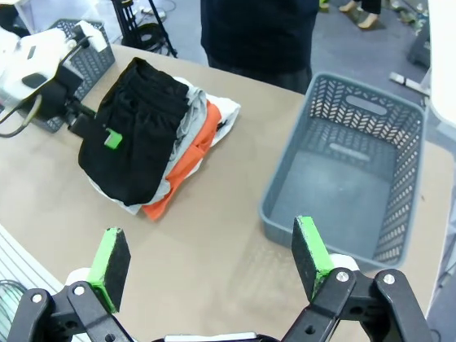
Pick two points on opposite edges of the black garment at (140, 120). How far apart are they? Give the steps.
True size ≈ 22.3 cm
Endpoints: (106, 194), (163, 73)
Apparent size = √((163 - 106)² + (194 - 73)²) = 134 px
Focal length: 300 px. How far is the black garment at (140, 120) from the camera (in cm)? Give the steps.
Depth = focal length · true size / apparent size = 300 · 22.3 / 134 = 49.9 cm
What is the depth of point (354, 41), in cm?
202.3
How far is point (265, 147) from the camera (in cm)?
58.9
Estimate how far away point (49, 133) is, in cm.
66.8
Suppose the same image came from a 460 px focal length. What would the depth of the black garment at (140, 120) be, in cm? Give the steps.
Depth = focal length · true size / apparent size = 460 · 22.3 / 134 = 76.6 cm
